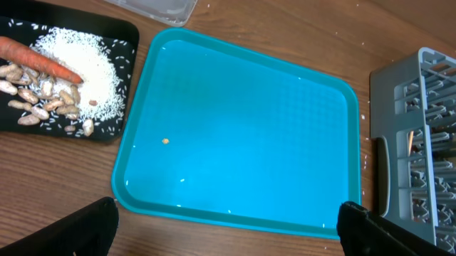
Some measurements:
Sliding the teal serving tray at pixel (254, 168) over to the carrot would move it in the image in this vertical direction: up.
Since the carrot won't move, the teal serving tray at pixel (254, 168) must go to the left in the image to meet it.
